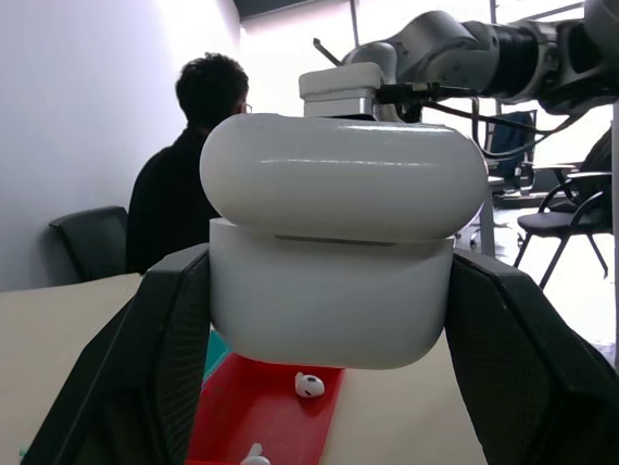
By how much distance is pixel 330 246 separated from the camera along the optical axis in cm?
8.6

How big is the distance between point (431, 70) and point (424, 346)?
0.296m

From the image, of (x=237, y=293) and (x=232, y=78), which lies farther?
(x=232, y=78)

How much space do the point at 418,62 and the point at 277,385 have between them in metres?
0.289

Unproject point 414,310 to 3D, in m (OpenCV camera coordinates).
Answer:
(0.020, 0.015, 0.084)

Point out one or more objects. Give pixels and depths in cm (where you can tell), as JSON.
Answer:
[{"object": "case", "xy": [329, 251], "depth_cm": 8.6}, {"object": "seated person", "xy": [185, 175]}]

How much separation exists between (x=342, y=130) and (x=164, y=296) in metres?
0.043

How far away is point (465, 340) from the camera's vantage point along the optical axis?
3.34 inches

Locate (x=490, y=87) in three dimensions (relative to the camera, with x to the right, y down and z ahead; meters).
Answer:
(0.150, -0.121, 0.357)

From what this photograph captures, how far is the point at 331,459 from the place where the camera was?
11.25 inches

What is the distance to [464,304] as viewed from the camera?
8.5cm

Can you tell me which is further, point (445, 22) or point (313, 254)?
point (445, 22)

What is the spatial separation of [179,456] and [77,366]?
2.2 cm

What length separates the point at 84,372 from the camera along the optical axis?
6.2 cm

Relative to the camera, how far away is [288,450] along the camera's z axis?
291mm

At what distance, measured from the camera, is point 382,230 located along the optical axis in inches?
3.09

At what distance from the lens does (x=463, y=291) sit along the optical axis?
8.6 centimetres

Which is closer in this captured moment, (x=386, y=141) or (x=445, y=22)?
(x=386, y=141)
